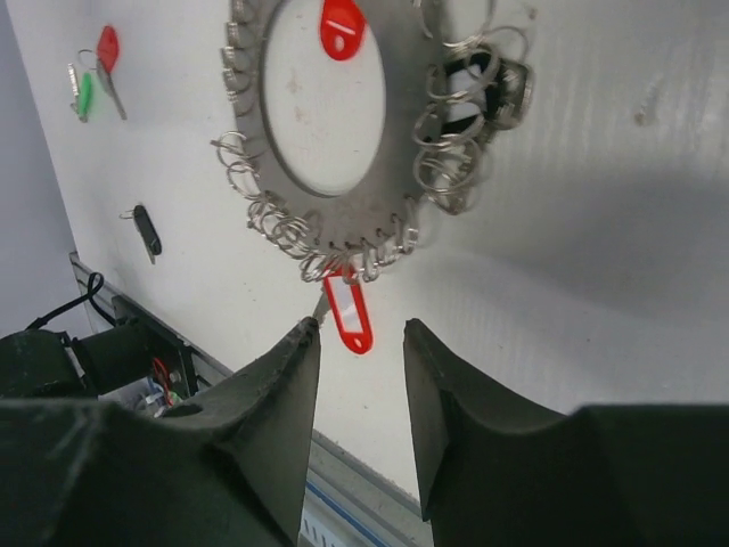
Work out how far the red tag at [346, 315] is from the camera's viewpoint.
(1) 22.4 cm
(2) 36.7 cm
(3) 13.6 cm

(1)

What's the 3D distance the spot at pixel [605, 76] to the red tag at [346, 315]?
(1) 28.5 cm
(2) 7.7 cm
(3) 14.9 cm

(3)

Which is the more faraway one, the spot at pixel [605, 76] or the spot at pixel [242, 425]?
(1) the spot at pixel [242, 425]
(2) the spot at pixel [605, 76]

(2)

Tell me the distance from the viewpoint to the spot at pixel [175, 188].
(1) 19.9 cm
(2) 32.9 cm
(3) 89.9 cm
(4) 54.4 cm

(2)

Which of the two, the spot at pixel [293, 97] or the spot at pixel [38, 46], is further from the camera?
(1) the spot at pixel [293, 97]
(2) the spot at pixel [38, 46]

(2)

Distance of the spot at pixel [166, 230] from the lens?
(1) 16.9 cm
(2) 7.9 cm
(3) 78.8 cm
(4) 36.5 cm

(4)

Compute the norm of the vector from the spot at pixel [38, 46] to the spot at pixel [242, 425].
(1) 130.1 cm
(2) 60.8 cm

(2)

